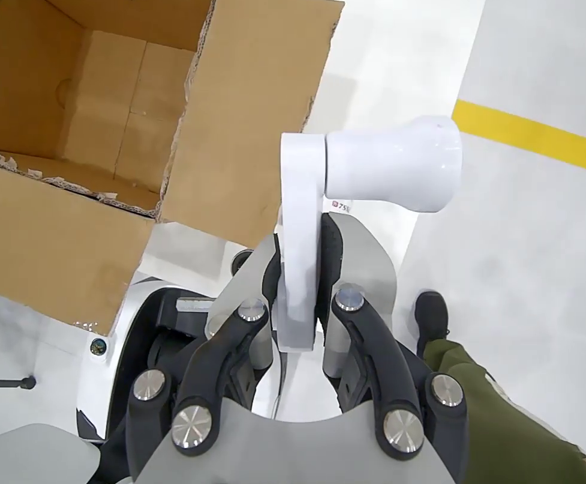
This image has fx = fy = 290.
Input: Say which is more distant from the camera: point 185,41 or point 154,415.
Output: point 185,41
Input: If you measured from the camera, would point 87,84 or point 252,84 be closer?
Output: point 252,84
Input: What's the z-distance of point 236,373 from the camera? I need it in cm. No need to be exact.
Output: 8 cm
Input: I want to know how far point 3,441 is from the camera. I need it in cm. No need to be exact.
Output: 41 cm
Input: Is point 74,110 in excess of 30 cm from the lens? Yes or no?
Output: yes
